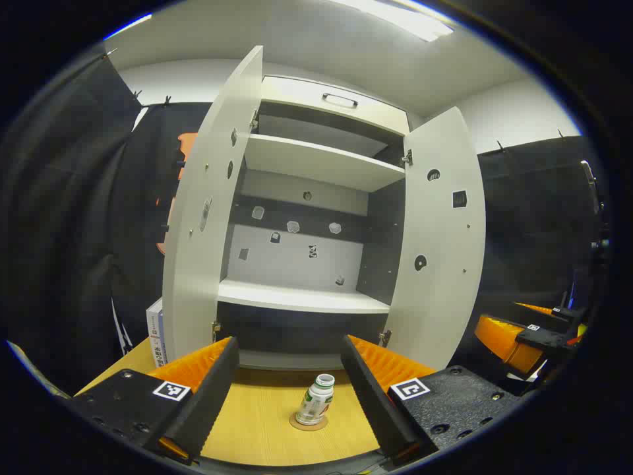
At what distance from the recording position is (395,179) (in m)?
0.626

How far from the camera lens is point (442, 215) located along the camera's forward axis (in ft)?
1.373

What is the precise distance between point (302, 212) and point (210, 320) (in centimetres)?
52.6

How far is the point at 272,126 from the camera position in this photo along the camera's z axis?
25.10 inches

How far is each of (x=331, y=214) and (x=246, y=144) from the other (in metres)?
0.438

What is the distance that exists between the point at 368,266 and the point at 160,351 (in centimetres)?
74.0

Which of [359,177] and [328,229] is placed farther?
[328,229]

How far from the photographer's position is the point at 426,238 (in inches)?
18.19

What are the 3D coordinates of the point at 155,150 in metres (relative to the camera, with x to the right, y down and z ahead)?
(-0.767, -0.496, 0.719)

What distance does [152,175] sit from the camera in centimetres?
71.9

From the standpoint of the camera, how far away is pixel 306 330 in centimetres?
72.4

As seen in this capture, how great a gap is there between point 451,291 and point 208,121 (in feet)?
1.708

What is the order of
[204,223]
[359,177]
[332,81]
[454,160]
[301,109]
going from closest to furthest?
[204,223], [454,160], [301,109], [359,177], [332,81]

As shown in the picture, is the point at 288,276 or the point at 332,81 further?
the point at 332,81

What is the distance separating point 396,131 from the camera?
0.563m

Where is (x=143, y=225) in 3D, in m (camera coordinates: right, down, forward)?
(-0.762, -0.062, 0.704)

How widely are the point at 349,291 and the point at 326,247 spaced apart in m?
0.208

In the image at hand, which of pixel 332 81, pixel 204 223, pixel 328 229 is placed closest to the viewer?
pixel 204 223

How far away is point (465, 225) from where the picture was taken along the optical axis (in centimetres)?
34.7

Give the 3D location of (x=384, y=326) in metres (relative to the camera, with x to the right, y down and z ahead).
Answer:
(0.202, 0.287, 0.540)

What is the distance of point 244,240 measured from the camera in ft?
2.324

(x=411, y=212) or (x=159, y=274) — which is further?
(x=159, y=274)

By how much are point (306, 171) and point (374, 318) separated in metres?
0.584
